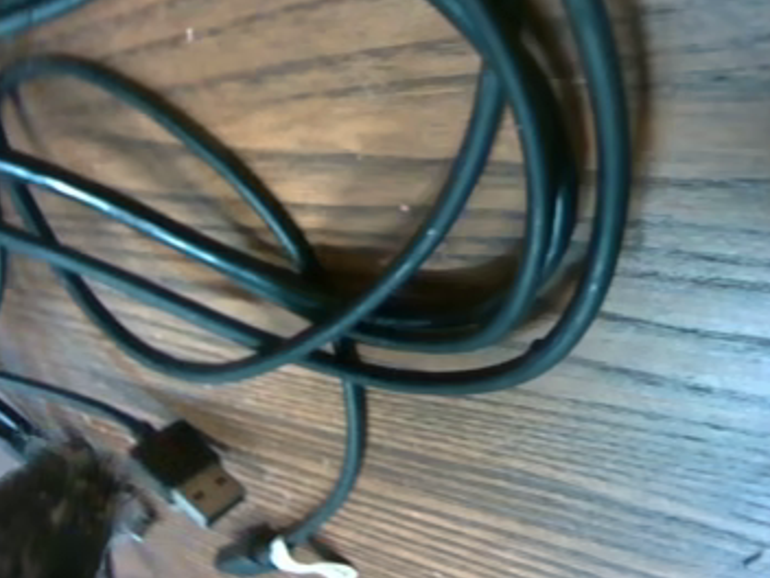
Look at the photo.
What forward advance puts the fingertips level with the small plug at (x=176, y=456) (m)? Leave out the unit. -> 0.062
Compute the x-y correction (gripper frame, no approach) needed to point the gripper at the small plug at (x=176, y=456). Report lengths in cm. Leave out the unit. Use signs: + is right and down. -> (-7.0, 5.3)
